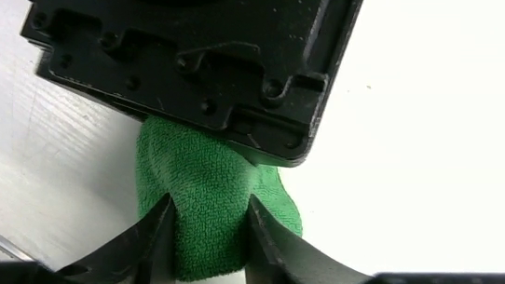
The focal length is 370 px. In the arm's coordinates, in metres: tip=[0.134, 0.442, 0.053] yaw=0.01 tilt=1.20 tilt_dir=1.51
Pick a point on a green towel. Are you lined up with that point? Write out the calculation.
Green towel: pixel (210, 181)
Going straight down, the gripper lands at: (210, 203)
Gap right in the image ~ -0.005 m
Gap up in the image ~ 0.003 m
Image right, in the arm's axes = (cos(yaw), sin(yaw)) = (cos(0.01), sin(0.01)) = (1.000, 0.010)
Image up, in the arm's axes = (-sin(yaw), cos(yaw)) = (-0.010, 1.000)
Move = gap right * image right + gap up * image up = -0.005 * (1.000, 0.010) + 0.003 * (-0.010, 1.000) = (-0.005, 0.003) m
Goal = tip + move = (0.134, 0.442) + (-0.005, 0.003) = (0.129, 0.445) m
Distance to move = sqrt((-0.005)**2 + 0.003**2) = 0.006 m
Lined up (within 0.02 m)? 0.006 < 0.02, so yes
